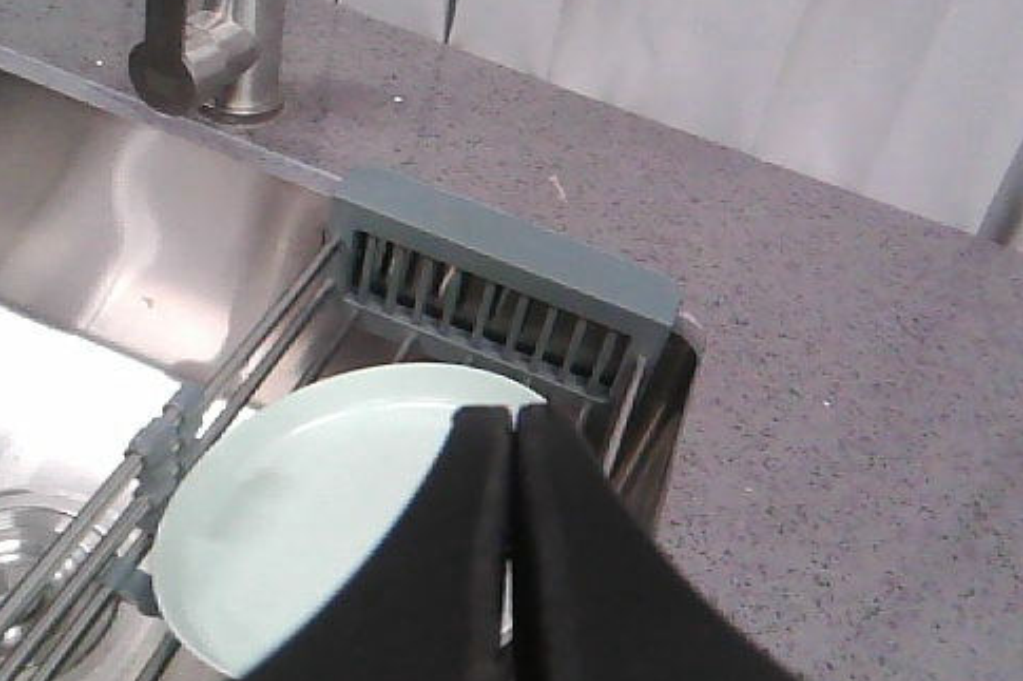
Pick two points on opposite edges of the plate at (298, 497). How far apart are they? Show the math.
True span ≈ 16.8 cm
Edge pixels: (167, 620), (440, 365)
Apparent span = √((440 - 167)² + (620 - 365)²) = 374 px
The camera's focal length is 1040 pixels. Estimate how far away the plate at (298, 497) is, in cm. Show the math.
Depth = focal length · true span / apparent span = 1040 · 16.8 / 374 = 46.7 cm
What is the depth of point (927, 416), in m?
0.52
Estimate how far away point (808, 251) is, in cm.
60.4
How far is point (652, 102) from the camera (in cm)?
68.3
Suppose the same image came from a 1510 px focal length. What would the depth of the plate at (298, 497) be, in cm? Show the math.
Depth = focal length · true span / apparent span = 1510 · 16.8 / 374 = 67.8 cm
